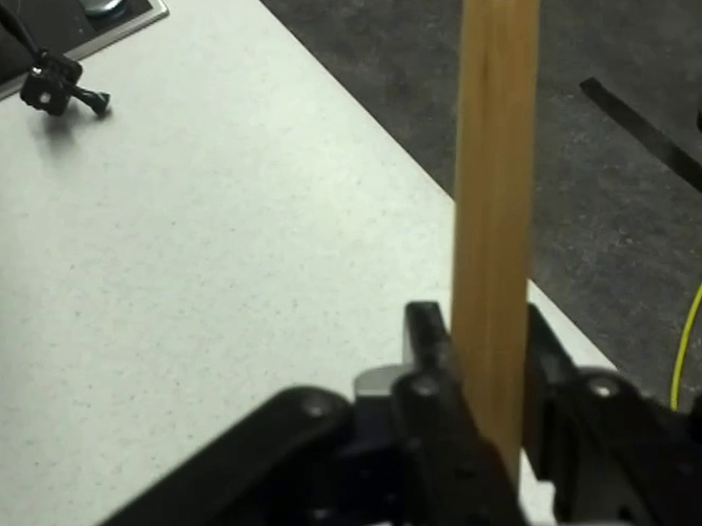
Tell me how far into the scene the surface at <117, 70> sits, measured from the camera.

25 inches

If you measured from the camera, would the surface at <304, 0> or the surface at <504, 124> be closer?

the surface at <504, 124>

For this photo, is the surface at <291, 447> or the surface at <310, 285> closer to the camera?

the surface at <291, 447>

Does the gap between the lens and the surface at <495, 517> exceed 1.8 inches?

yes

